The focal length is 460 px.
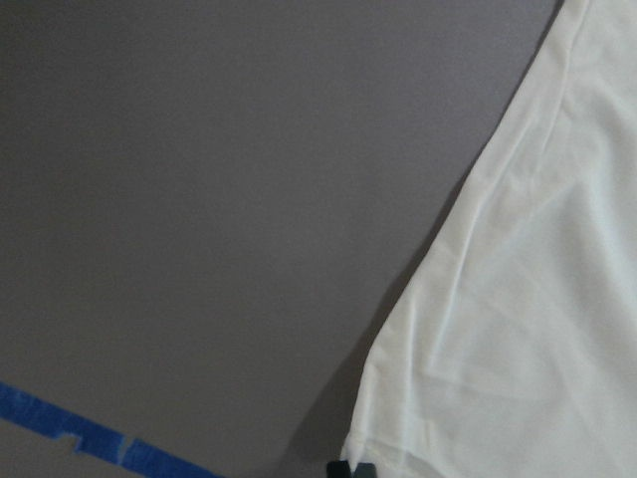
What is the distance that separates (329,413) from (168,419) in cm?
5.6

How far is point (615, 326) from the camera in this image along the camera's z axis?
0.625 ft

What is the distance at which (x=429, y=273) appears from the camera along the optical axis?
173mm

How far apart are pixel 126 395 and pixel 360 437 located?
82 mm

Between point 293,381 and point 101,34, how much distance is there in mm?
131

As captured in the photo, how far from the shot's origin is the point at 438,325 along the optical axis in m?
0.17

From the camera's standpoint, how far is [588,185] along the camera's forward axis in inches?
7.30

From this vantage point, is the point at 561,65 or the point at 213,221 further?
the point at 561,65

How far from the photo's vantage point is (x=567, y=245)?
0.606ft

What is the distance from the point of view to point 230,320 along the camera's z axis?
158 mm

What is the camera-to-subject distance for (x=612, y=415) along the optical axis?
19.3 cm

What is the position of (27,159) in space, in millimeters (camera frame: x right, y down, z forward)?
(-90, -25, 142)

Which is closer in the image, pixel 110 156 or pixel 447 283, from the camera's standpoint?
pixel 110 156

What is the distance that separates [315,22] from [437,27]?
4.6 centimetres

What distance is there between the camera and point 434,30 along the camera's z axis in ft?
0.55

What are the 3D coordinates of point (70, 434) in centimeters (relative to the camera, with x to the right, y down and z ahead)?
(-8.0, 6.2, 14.9)

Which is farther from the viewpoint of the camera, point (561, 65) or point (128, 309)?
point (561, 65)

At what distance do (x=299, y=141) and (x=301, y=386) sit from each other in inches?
3.40

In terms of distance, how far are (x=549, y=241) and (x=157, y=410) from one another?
158 millimetres

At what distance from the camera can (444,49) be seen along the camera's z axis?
17.0cm

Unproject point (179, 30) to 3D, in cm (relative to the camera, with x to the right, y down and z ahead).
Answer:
(-4.5, -6.9, 15.0)
